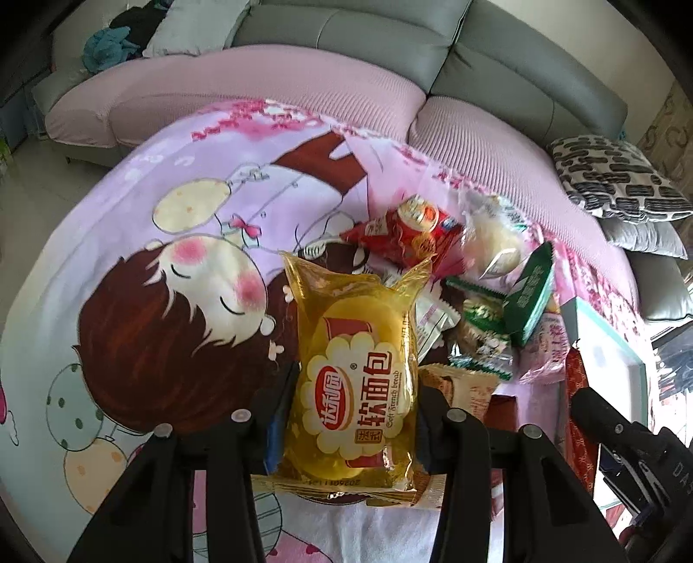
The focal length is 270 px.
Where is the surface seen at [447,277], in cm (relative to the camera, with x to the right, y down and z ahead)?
(8.5, -1.7, 21.1)

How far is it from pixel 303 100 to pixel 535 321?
0.458 metres

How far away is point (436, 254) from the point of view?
16.9cm

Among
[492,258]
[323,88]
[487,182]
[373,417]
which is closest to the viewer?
[373,417]

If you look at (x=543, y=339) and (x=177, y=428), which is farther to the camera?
(x=543, y=339)

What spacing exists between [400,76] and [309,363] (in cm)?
91.6

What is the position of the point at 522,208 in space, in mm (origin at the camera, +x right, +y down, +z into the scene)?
(283, -144, 340)

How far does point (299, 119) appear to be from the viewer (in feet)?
0.931

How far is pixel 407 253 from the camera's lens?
0.169 m

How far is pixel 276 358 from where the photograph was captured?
0.513 ft

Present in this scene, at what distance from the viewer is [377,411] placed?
0.264ft

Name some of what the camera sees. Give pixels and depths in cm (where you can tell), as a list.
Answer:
- tray (607, 347)
- cartoon-print blanket (173, 217): 17.0 cm

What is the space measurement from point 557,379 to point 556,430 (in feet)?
0.188

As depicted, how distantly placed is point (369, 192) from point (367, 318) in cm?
18.1

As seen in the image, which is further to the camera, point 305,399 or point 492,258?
point 492,258

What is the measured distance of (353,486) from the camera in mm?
77

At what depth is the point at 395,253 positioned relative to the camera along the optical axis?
182 millimetres

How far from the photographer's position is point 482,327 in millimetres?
178
